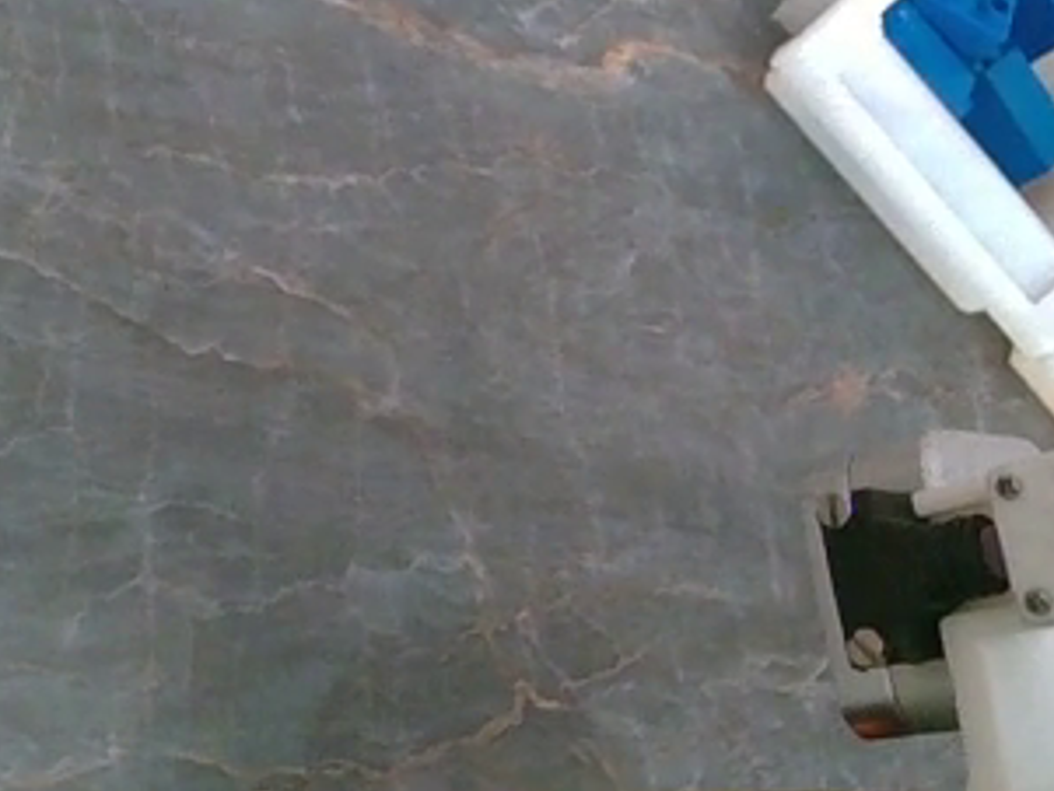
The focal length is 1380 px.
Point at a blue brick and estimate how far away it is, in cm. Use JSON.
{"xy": [1013, 120], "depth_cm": 44.0}
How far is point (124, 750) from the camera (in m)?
0.23
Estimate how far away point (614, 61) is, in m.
0.39
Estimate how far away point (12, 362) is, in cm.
24.9
